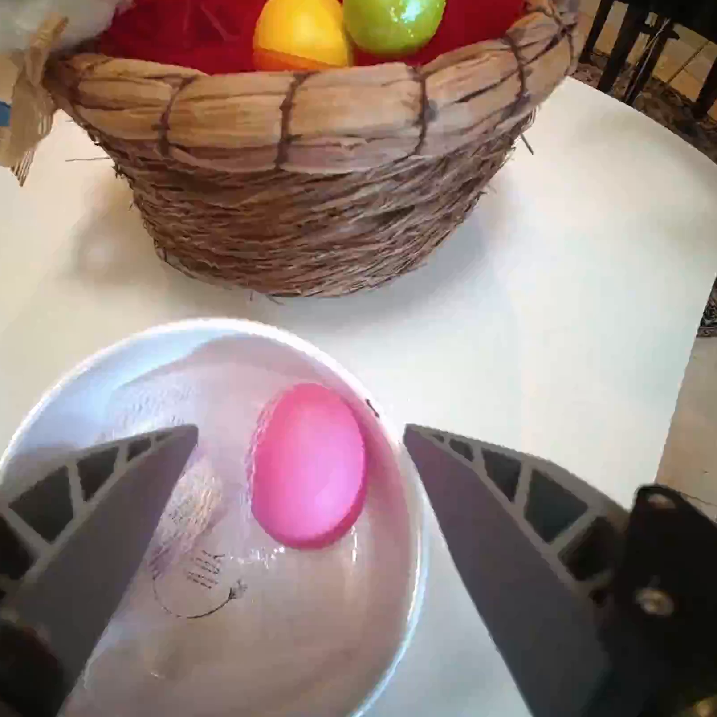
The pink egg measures 3.6 cm across.
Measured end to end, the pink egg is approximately 5.1 cm.
